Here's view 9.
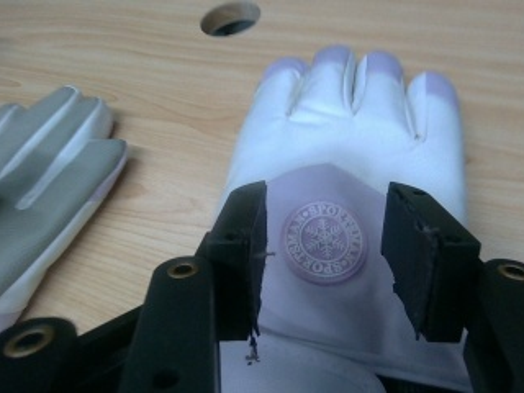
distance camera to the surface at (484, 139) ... 17.7 centimetres
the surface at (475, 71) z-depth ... 20.3 centimetres
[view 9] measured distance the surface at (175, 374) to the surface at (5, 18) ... 44.1 centimetres
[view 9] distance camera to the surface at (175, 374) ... 4.9 centimetres
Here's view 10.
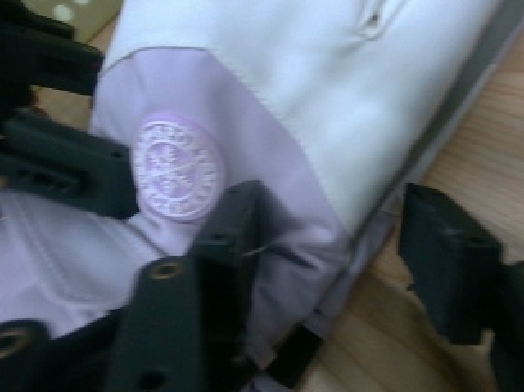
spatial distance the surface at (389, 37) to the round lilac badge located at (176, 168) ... 6.2 centimetres
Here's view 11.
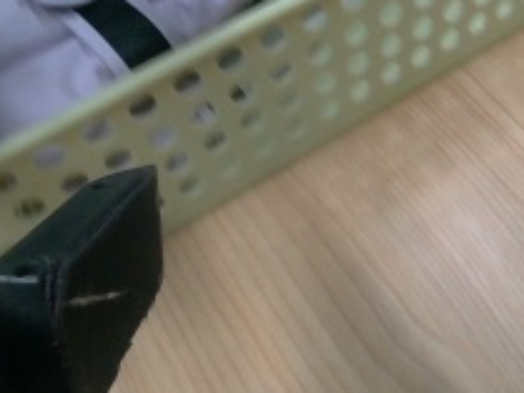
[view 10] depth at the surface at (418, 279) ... 8.0 centimetres
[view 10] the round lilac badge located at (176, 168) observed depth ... 9.7 centimetres
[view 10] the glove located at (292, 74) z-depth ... 8.7 centimetres
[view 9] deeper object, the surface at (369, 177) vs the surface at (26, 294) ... the surface at (26, 294)
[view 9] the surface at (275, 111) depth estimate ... 17.5 centimetres
